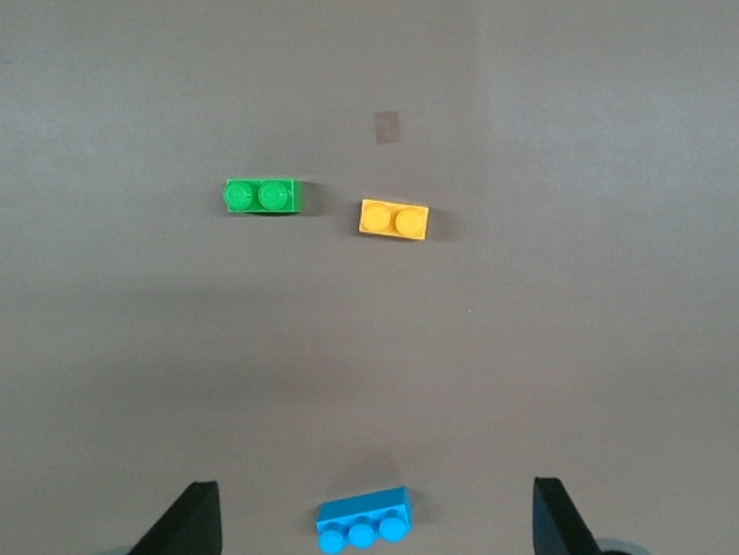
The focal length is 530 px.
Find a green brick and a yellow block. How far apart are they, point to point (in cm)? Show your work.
Green brick: at (246, 194), depth ~ 47.7 cm
Yellow block: at (383, 218), depth ~ 48.2 cm
Difference in the image plane ~ 12.5 cm
Depth difference = 48.2 - 47.7 = 0.5 cm
Straight-line distance = sqrt(difference in the image plane**2 + depth difference**2) = sqrt(12.5**2 + 0.5**2) = 12.5 cm
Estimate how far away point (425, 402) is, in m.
0.562
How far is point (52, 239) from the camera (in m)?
0.532
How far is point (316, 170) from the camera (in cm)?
52.5
